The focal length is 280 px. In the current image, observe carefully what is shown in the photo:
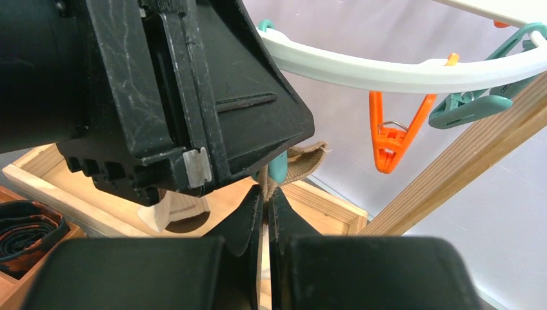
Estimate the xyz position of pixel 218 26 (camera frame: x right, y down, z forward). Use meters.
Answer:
(-0.018, -0.046, 0.096)

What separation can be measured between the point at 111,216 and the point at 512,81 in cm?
47.1

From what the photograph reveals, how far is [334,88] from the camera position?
499 mm

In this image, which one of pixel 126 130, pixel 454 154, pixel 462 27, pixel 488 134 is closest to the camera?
pixel 126 130

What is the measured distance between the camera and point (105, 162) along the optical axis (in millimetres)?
75

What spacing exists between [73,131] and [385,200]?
23.14 inches

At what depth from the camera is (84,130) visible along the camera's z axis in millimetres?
75

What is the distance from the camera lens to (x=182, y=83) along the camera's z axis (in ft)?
0.236

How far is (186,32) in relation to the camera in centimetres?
7.2

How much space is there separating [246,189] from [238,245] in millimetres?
490

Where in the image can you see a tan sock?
(304, 157)

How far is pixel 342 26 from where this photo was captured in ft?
1.426

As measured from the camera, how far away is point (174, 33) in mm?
69

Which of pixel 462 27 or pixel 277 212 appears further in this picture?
pixel 462 27

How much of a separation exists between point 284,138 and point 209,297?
9.9 centimetres

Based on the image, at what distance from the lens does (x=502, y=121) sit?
21.7 cm

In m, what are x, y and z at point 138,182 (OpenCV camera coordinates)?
(-0.033, 0.006, 0.070)
